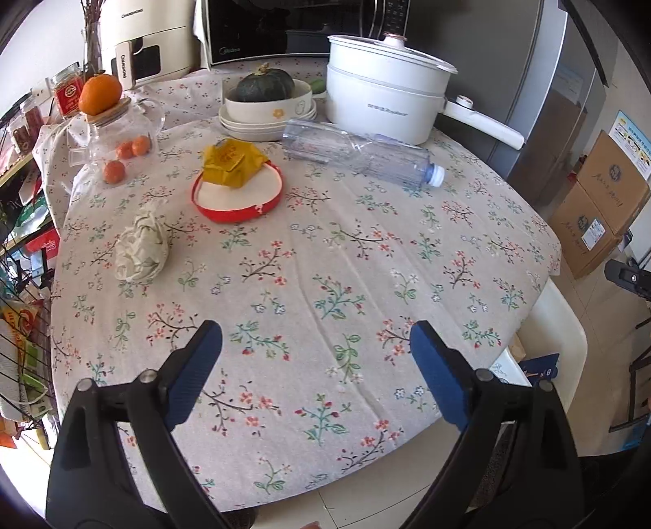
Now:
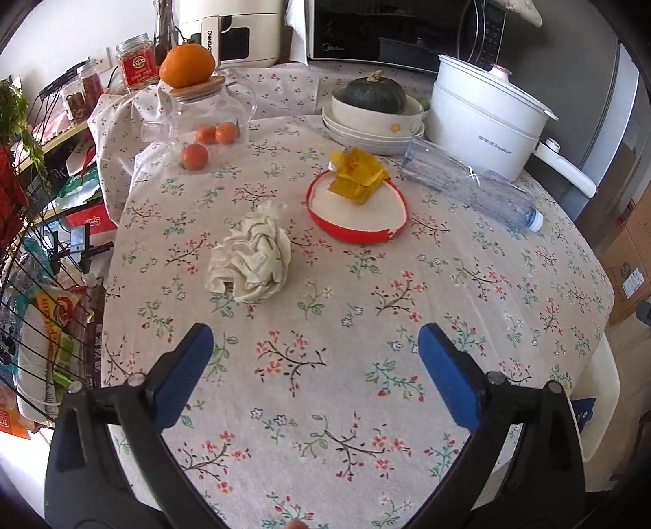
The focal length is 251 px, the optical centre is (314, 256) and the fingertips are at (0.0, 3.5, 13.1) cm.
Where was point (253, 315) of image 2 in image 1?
[146, 293]
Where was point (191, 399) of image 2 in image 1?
[106, 366]
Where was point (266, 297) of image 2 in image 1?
[153, 277]
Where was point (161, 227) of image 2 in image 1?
[88, 236]
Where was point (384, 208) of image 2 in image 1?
[260, 188]
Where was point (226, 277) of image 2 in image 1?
[124, 265]
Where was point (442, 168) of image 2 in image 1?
[325, 141]
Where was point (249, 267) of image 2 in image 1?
[134, 253]
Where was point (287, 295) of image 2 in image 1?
[171, 274]
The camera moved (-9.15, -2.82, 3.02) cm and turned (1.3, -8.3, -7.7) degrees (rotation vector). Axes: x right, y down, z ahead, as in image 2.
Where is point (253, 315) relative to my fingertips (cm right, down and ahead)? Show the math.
Same point in image 1: (146, 293)
Lens distortion: too large to triangulate
Depth ~ 20.4 cm
Right of the camera ~ -5.2 cm
Down from the camera ~ 5.0 cm
Offset = (right, down, depth) - fingertips = (-5.2, 5.0, 20.4) - (0.0, 3.5, 13.1) = (-5.2, 1.5, 7.3) cm
Between the fingers? no
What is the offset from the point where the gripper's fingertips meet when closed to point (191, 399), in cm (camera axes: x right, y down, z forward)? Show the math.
Same point in image 1: (106, 366)
Lens distortion: large, but it mostly cancels out here
Without the rotation = (106, 366) rotated by (-1.3, 8.3, 7.7) degrees = (148, 337)
Disparity in y = 337 - 399 = -62 px
Pixels from centre = 337 - 256 = 81 px
Depth = (focal length * move down - pixels from centre * move ahead) / disparity = (251 * (-2.82) - 81 * 3.02) / (-62) = (-707.82 - 244.62) / (-62) = -952.44 / (-62) = 15.4 cm
Right of the camera ~ -9.6 cm
Down from the camera ~ 11.1 cm
Offset = (right, down, depth) - fingertips = (-9.6, 11.1, 15.4) - (0.0, 3.5, 13.1) = (-9.6, 7.6, 2.3) cm
Between the fingers? no
